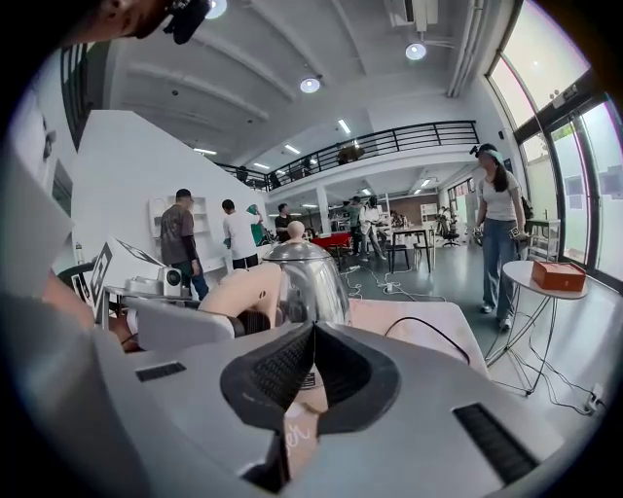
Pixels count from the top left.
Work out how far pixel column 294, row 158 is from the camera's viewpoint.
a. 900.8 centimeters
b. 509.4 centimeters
b.
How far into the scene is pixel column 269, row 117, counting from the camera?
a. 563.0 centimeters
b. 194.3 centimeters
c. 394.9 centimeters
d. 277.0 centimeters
c.
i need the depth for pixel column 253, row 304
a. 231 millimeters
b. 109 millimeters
b.
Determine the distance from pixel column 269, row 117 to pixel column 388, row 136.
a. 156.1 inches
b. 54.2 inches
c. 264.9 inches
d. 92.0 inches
a.
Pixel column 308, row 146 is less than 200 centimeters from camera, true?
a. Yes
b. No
b.
